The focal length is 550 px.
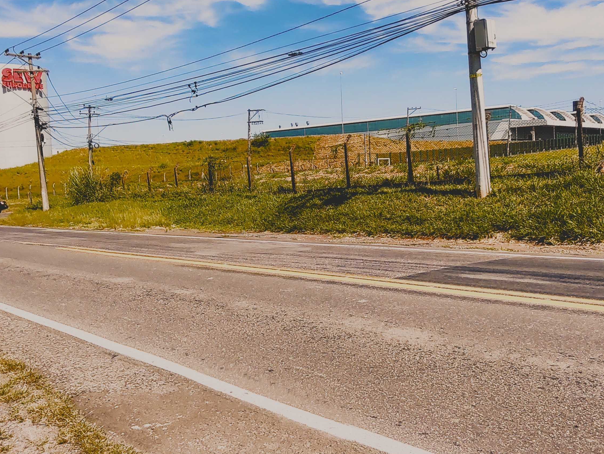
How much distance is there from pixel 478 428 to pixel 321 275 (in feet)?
17.0

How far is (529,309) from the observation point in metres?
5.65

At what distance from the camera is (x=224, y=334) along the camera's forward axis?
18.6 feet

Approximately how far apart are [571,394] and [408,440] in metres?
1.26

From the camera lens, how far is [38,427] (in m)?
3.76

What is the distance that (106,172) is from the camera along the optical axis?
5022cm

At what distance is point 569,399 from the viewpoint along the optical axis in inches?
141

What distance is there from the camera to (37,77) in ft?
117

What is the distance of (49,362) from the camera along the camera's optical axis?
204 inches

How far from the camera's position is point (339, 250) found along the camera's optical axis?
11214 mm

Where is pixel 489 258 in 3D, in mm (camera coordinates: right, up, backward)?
(3071, -498, -8942)

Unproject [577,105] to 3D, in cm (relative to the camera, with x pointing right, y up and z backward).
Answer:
(703, 310, -1372)

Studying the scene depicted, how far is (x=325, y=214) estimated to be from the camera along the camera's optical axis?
50.1 feet

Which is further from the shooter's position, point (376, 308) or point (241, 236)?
point (241, 236)

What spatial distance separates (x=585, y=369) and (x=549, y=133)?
73760mm

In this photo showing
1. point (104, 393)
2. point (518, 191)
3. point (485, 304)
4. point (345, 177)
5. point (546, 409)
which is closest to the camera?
point (546, 409)

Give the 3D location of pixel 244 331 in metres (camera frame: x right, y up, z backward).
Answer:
(-0.59, -1.06, -5.70)

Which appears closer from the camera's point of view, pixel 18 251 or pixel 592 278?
pixel 592 278

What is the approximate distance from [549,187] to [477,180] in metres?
1.79

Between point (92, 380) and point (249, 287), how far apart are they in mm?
3405

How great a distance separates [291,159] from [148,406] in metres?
15.3

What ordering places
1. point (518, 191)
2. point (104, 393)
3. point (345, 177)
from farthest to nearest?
1. point (345, 177)
2. point (518, 191)
3. point (104, 393)
